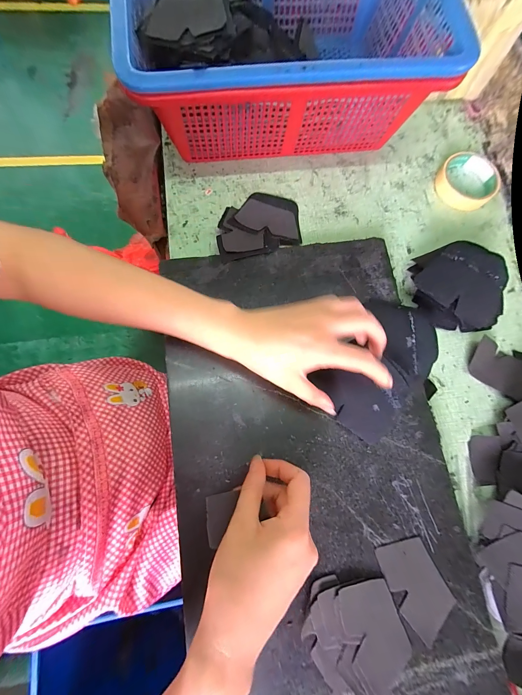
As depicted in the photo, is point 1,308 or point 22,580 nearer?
point 22,580

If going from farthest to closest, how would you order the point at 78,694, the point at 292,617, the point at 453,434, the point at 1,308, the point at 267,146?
the point at 1,308
the point at 78,694
the point at 267,146
the point at 453,434
the point at 292,617

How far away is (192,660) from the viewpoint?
171 millimetres

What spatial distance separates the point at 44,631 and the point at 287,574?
33.4 cm

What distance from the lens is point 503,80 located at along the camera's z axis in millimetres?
427

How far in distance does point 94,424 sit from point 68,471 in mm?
53

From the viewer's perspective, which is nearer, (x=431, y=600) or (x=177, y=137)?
(x=431, y=600)

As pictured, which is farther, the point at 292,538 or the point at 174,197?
the point at 174,197

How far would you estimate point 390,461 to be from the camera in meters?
0.302

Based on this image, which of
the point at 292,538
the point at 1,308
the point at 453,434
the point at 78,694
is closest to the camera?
the point at 292,538

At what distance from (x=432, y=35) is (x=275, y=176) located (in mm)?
247

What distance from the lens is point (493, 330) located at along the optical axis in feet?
1.233

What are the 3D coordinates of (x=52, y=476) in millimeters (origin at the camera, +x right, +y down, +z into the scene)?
(-221, 137, 287)

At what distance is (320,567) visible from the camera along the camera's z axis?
0.274 m

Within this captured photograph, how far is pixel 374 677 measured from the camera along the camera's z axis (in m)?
0.252

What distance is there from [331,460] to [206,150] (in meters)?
0.438

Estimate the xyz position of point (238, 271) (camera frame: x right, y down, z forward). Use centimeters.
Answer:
(-2.8, -9.6, 34.4)

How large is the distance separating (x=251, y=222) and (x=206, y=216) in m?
0.069

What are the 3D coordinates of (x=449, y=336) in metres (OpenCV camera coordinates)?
(0.256, -0.014, 0.369)

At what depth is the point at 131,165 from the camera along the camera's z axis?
0.423 metres

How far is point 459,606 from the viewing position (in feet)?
0.896

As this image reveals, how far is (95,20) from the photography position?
1.655 m

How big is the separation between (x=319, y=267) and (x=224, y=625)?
0.348m
